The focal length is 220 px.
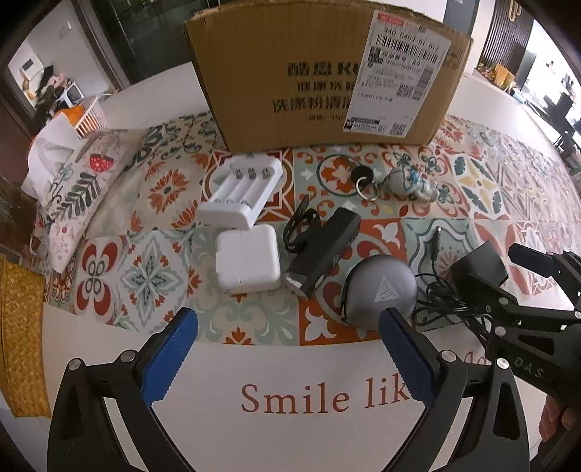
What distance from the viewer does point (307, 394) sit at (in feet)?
0.46

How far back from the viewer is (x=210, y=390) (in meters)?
0.14

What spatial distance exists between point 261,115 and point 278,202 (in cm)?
8.2

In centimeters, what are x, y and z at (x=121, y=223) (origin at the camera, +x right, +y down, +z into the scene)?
(-19.6, -2.8, 20.7)

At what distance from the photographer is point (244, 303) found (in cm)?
16.7

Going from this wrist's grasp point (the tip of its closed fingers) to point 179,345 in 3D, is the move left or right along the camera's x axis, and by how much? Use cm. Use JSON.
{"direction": "left", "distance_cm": 5.1}

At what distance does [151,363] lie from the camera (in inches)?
2.53

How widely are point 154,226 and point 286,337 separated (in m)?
0.17

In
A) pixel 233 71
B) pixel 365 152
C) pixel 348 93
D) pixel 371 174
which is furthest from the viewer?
pixel 365 152

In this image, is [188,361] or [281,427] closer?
[281,427]

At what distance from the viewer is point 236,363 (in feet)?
0.49

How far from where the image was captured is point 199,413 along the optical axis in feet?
0.45

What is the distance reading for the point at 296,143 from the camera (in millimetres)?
210

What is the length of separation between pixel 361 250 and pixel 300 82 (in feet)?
0.48

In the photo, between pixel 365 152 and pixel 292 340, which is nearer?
pixel 292 340

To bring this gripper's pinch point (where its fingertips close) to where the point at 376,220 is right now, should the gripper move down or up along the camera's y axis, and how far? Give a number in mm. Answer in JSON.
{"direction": "up", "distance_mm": 58}

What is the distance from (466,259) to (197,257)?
0.23 meters

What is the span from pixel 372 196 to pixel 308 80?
0.12 m

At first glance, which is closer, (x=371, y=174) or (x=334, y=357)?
(x=334, y=357)

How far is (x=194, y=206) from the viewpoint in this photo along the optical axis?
203mm

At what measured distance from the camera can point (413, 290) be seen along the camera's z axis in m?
0.14

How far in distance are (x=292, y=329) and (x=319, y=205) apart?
0.348 feet

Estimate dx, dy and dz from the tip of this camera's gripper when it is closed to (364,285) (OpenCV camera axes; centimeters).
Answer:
(5.0, -1.0, 0.8)

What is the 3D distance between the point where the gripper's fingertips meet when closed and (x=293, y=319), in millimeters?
36

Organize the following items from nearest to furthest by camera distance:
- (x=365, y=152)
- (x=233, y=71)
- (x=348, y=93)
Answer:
(x=233, y=71) < (x=348, y=93) < (x=365, y=152)

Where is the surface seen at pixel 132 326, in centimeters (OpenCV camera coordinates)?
(-14.7, 7.5, 16.4)

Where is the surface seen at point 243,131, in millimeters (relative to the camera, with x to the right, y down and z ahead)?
(-42, -109, 188)
